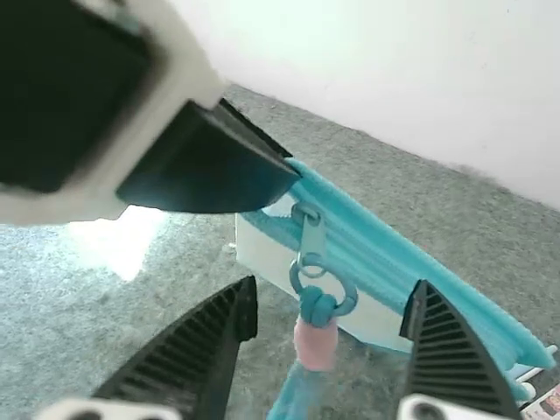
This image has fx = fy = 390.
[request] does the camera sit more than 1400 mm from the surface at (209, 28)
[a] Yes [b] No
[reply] [b]
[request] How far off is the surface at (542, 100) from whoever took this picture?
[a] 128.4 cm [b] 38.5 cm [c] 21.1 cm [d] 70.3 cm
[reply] [b]
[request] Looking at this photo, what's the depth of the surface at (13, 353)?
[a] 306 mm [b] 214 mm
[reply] [a]
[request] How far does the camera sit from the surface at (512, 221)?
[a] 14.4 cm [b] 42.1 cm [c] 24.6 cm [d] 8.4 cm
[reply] [b]
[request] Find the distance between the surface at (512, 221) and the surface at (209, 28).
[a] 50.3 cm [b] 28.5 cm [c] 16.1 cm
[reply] [a]
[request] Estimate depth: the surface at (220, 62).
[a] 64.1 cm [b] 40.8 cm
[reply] [a]
